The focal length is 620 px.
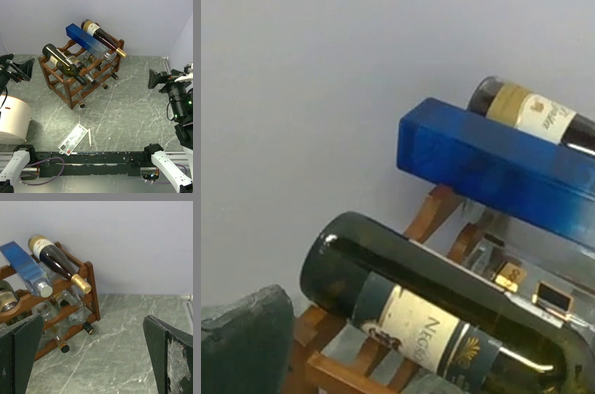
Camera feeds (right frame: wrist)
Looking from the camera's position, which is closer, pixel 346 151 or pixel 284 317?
pixel 284 317

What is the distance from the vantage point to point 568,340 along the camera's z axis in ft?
1.286

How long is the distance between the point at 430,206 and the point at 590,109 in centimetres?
32.2

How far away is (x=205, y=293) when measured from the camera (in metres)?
0.791

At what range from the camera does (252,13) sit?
0.617 m

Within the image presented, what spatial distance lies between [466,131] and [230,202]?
304 millimetres

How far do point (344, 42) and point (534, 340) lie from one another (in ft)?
1.280

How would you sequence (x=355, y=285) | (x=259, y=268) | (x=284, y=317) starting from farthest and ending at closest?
(x=259, y=268)
(x=355, y=285)
(x=284, y=317)

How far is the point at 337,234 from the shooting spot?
43.5 cm

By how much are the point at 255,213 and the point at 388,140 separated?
17.6 centimetres

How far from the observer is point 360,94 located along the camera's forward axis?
2.258ft

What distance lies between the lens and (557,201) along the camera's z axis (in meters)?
0.534

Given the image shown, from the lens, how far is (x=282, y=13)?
62.2cm

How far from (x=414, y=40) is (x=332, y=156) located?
16.3 cm

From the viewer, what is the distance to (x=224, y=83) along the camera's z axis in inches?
25.56

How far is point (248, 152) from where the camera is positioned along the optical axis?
69.9 cm

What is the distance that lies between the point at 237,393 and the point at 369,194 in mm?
645

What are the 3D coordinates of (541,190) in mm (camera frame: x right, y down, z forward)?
(129, -6, 537)

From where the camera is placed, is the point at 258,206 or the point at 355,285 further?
the point at 258,206

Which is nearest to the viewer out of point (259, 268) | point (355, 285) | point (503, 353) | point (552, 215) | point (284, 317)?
point (284, 317)

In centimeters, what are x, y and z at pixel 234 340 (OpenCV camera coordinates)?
(-3.0, 2.7, 12.1)

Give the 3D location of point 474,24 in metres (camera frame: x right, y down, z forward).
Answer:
(0.085, -0.186, 0.670)

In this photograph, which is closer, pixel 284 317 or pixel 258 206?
pixel 284 317
